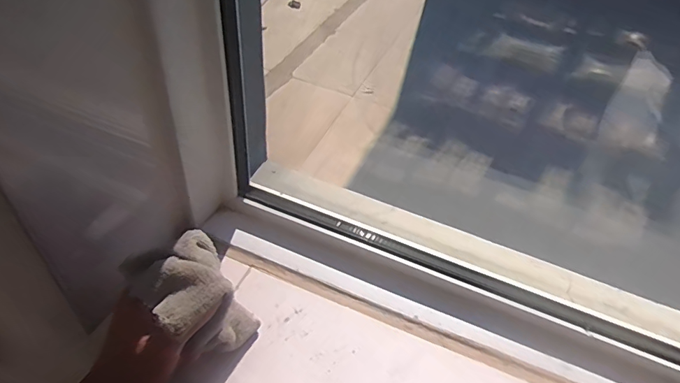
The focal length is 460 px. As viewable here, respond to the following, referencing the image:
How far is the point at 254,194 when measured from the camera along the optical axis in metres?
0.546

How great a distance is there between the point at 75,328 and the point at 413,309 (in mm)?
689

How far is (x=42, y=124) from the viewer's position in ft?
2.280

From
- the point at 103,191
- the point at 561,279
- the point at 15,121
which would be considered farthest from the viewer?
the point at 15,121

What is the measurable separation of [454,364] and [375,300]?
0.098m

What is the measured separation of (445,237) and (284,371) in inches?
10.83

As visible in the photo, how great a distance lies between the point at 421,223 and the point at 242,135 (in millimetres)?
267

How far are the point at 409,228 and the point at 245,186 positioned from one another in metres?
0.220

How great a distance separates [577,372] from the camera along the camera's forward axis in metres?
0.444

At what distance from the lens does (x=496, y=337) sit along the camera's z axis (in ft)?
1.531

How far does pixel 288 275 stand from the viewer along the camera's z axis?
50.3 cm

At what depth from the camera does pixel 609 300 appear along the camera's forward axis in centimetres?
55.3

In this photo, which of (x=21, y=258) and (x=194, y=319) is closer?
(x=194, y=319)

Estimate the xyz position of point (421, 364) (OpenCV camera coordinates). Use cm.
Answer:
(7.8, 16.7, 44.5)

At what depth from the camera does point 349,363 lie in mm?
436

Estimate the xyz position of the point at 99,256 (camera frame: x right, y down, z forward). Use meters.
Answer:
(-0.263, 0.072, 0.504)

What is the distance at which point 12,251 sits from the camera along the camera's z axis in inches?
27.45

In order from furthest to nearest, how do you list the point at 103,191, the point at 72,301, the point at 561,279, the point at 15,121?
the point at 15,121 > the point at 561,279 > the point at 103,191 > the point at 72,301

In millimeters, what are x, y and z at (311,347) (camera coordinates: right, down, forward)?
(-28, 151, 445)

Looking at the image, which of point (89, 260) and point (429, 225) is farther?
point (429, 225)

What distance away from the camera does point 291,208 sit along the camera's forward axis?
0.549 m

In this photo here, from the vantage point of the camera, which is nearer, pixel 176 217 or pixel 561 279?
pixel 176 217

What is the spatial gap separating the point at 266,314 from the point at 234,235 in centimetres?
10.9
